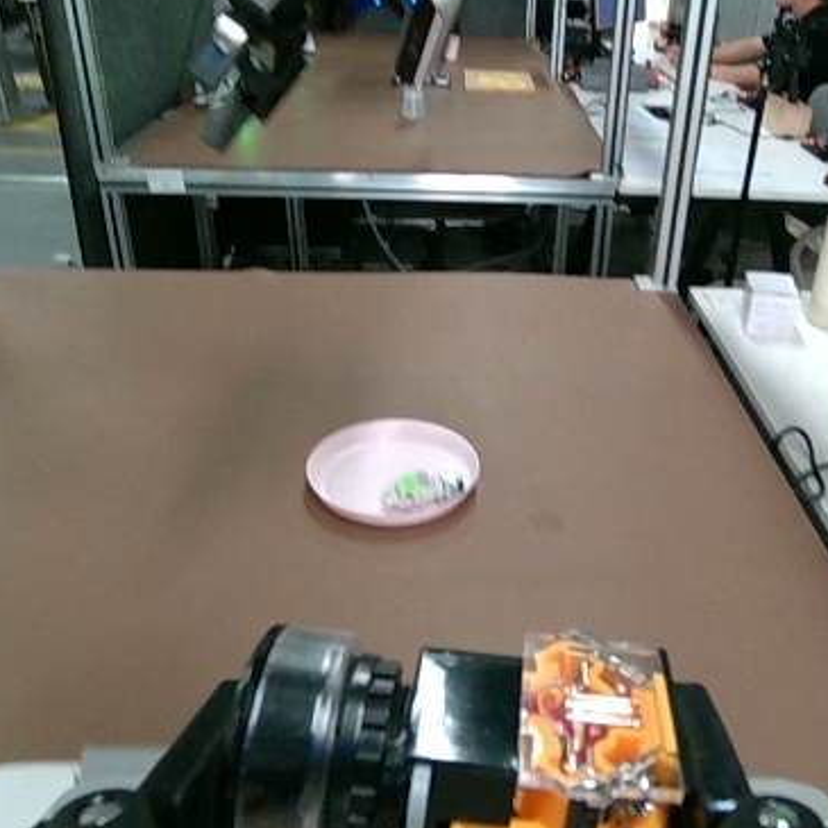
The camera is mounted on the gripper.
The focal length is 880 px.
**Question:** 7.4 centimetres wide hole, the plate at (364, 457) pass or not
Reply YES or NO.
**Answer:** NO.

